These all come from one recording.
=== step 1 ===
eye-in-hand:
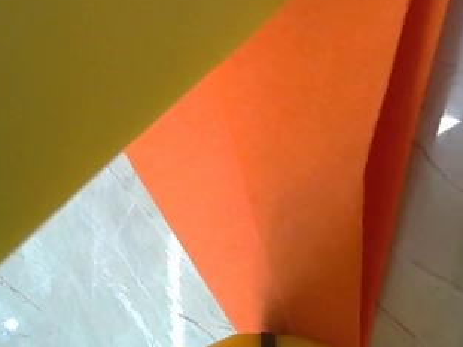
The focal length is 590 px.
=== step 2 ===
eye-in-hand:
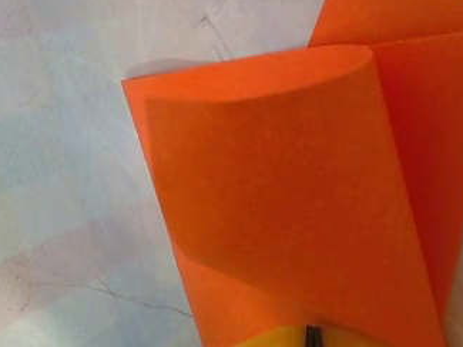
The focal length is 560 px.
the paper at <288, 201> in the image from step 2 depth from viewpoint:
8.5 centimetres
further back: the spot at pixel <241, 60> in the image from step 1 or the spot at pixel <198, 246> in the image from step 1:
the spot at pixel <198, 246> in the image from step 1
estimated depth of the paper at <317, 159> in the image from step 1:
6.9 centimetres
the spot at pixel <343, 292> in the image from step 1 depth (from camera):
7.6 centimetres
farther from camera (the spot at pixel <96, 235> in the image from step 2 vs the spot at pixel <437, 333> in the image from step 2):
the spot at pixel <96, 235> in the image from step 2
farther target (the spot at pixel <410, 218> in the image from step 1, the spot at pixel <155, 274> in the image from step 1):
the spot at pixel <155, 274> in the image from step 1
